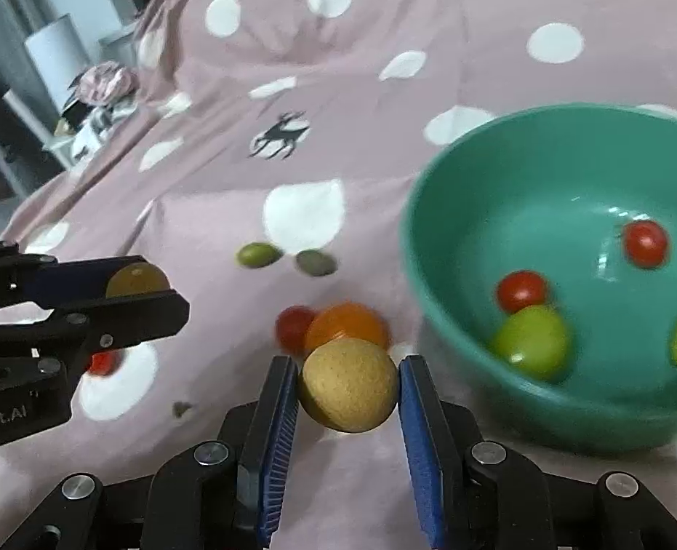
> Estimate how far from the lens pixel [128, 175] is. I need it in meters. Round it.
0.54m
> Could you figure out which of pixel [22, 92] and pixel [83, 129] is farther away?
pixel [22, 92]
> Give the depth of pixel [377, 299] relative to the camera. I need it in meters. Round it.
0.27m
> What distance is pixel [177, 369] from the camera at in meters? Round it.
0.29m
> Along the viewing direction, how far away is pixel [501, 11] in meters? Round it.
0.48m
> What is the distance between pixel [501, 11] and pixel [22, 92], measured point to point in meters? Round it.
1.59m
